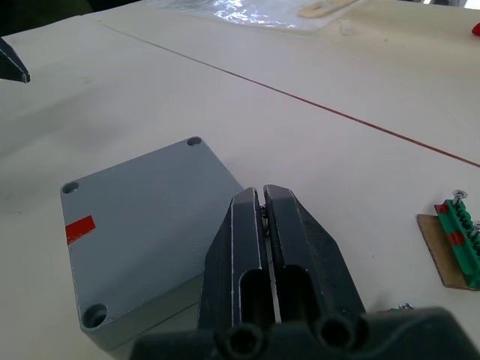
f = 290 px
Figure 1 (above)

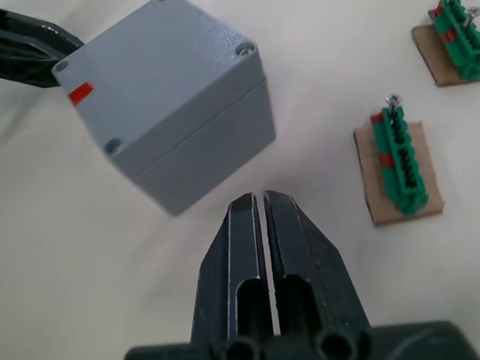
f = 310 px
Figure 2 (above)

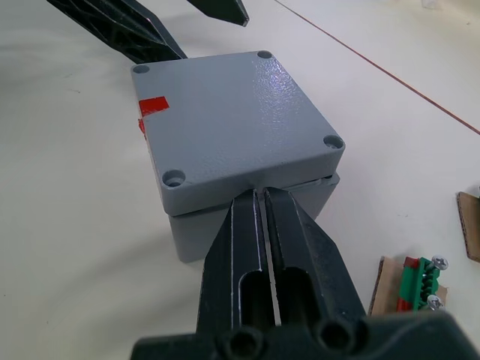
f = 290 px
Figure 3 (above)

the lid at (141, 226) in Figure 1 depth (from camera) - 10.9 centimetres.
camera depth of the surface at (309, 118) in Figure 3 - 11.1 centimetres.
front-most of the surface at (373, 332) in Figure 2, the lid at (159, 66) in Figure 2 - The surface at (373, 332) in Figure 2.
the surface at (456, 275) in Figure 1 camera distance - 14.1 centimetres.
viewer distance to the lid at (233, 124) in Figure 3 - 10.6 centimetres.
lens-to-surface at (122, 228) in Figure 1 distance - 10.8 centimetres.
